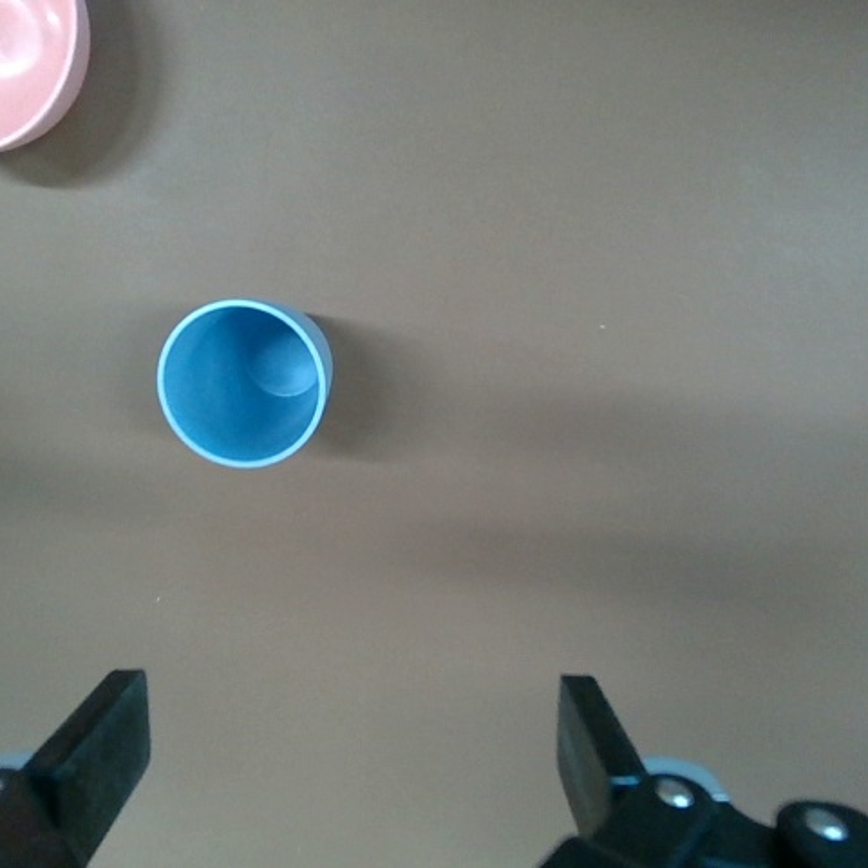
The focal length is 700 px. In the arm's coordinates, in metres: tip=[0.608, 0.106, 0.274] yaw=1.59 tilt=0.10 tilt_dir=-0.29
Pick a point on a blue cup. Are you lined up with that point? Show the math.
Blue cup: at (246, 366)
Spot straight below the gripper: (396, 440)
Error right in the picture ≈ -0.090 m
Error up in the picture ≈ 0.049 m
Picture right, in the arm's axes = (cos(yaw), sin(yaw)) = (cos(1.59), sin(1.59)) = (-0.019, 1.000)
Picture up, in the arm's axes = (-sin(yaw), cos(yaw)) = (-1.000, -0.019)
Move = error right × picture right + error up × picture up = -0.090 × (-0.019, 1.000) + 0.049 × (-1.000, -0.019) = (-0.047, -0.091) m
Goal = tip + move = (0.608, 0.106) + (-0.047, -0.091) = (0.561, 0.015) m
Distance to move = √((-0.047)² + (-0.091)²) = 0.102 m
Lined up (within 0.02 m)? 0.102 ≥ 0.02, so no
